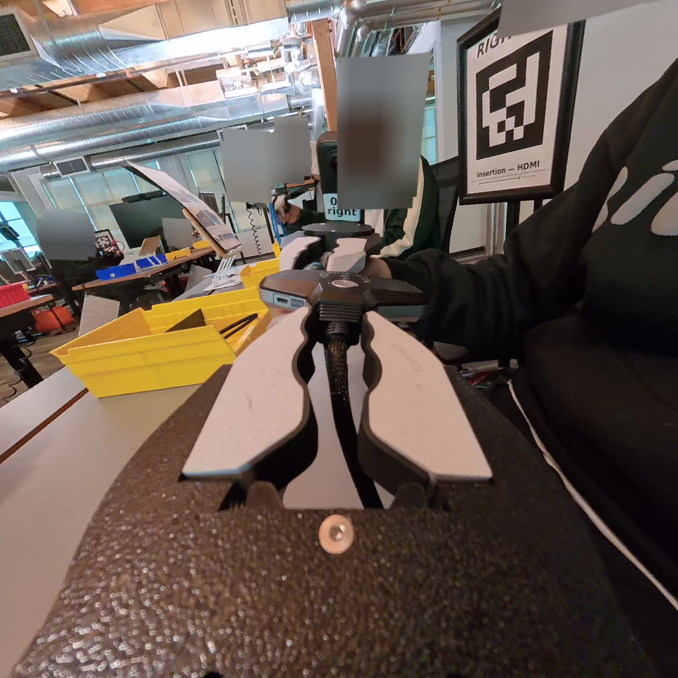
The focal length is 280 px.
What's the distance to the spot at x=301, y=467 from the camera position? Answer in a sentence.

Seen from the camera, the spot at x=301, y=467 lies at a depth of 7.4 centimeters.

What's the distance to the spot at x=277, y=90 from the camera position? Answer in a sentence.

Seen from the camera, the spot at x=277, y=90 lies at a depth of 460.2 centimeters.

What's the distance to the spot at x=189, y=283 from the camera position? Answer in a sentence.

Seen from the camera, the spot at x=189, y=283 lies at a depth of 411.8 centimeters.

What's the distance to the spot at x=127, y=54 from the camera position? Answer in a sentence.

Seen from the camera, the spot at x=127, y=54 lies at a depth of 270.2 centimeters.

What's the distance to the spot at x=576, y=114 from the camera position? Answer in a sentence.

Seen from the camera, the spot at x=576, y=114 lies at a depth of 230.0 centimeters.

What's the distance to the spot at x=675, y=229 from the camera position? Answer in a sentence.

Seen from the camera, the spot at x=675, y=229 lies at a depth of 20.3 centimeters.

